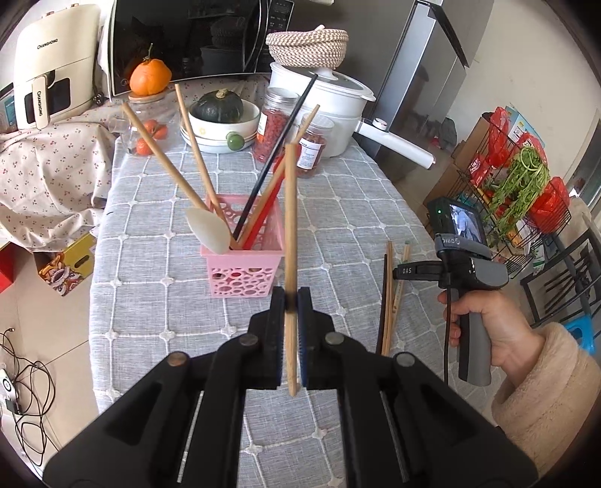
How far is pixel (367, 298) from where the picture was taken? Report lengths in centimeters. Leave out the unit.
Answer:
30
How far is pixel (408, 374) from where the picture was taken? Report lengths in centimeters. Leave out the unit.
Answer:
5
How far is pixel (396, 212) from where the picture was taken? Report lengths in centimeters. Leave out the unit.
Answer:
44
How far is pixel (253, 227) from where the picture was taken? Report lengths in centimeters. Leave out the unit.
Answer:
24
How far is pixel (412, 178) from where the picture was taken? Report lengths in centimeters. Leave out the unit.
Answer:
126
